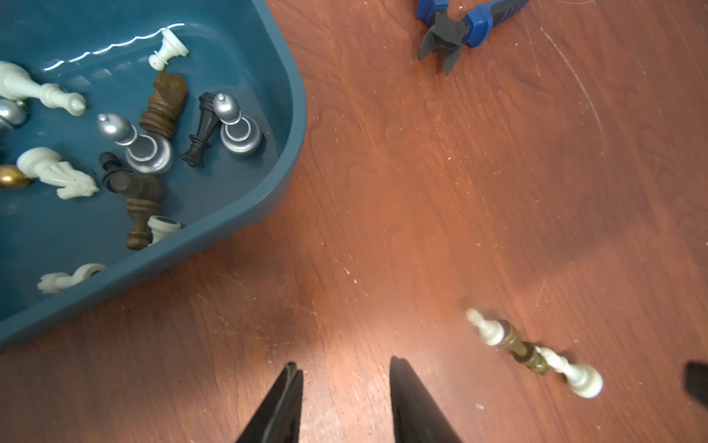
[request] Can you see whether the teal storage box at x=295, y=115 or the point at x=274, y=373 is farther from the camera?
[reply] The point at x=274, y=373.
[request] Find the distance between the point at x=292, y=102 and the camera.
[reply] 4.4 in.
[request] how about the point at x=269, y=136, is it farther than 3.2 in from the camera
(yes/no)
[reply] Yes.
